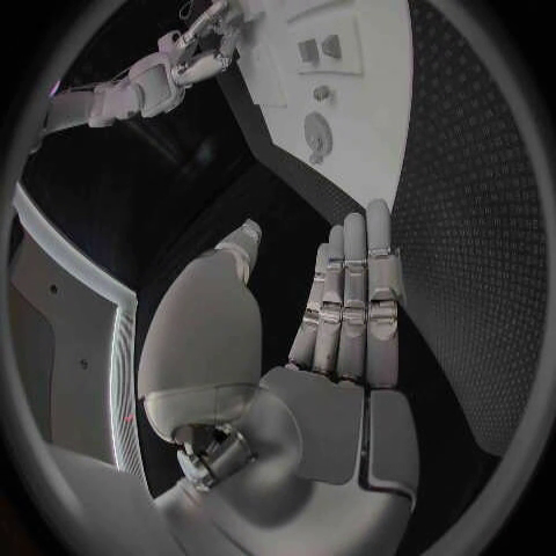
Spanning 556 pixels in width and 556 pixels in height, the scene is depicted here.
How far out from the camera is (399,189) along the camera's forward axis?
0.484 ft

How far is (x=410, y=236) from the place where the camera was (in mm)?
168

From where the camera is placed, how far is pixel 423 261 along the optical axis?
0.535ft

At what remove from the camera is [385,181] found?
16.3 centimetres

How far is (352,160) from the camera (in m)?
0.196

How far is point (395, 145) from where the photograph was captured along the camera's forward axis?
118mm

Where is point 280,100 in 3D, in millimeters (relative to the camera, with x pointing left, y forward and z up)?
(1, 239, 278)

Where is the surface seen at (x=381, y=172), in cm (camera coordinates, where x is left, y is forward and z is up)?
(-12.4, 15.9, 10.5)

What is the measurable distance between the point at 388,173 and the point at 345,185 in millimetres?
106

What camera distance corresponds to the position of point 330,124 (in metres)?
0.185

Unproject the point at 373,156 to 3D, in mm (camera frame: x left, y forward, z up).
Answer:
(-113, 157, 120)

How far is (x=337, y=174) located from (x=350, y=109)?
0.115 metres

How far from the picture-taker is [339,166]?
0.231 metres

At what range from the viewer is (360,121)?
138mm
